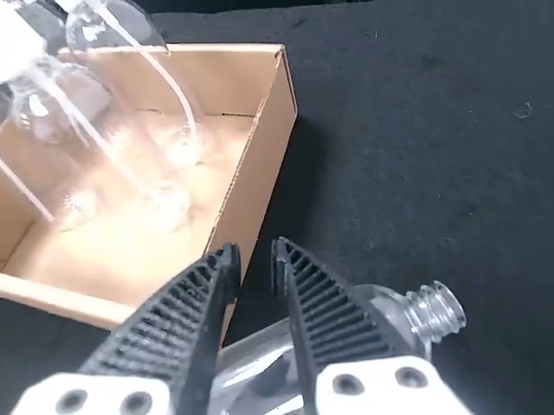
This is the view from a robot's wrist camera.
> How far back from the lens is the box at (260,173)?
About 8.0 inches from the camera.
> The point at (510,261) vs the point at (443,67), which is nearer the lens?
Pretty sure it's the point at (510,261).
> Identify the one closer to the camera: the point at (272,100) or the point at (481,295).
The point at (481,295) is closer.
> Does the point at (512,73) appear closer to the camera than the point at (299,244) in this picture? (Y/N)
N
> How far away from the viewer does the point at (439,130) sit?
Estimated at 8.7 inches.
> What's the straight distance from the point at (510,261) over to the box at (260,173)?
Around 4.9 inches, point to point.
